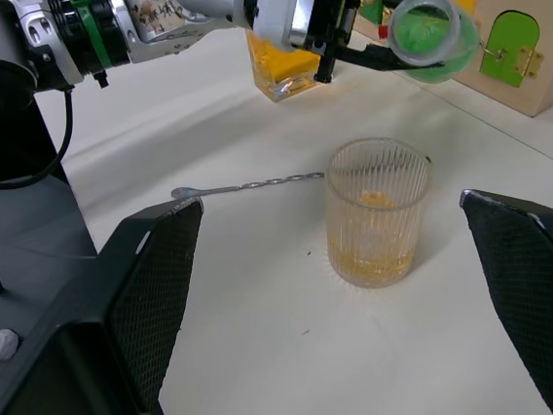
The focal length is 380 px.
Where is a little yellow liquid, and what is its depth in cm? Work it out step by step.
Position in the image: (283, 74)
Edges: (251, 62), (315, 85)
Size in pixels = sqrt((315 - 251)^2 + (85 - 62)^2) = 68 px
Actual size: about 8.2 cm
Distance = focal length * actual size / size in pixels = 380 * 8.2 / 68 = 45.8 cm
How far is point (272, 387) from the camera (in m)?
0.24
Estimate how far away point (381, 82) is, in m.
0.47
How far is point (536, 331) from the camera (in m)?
0.07
